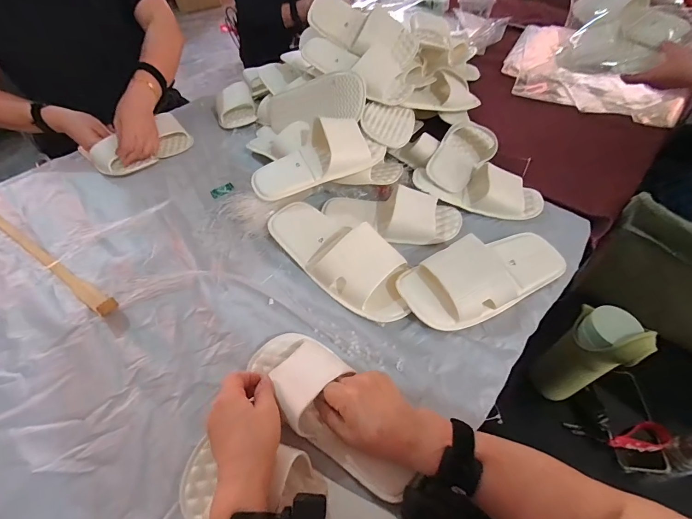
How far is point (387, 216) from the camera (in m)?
0.57
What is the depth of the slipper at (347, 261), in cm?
54.2
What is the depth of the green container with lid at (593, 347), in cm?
57.1
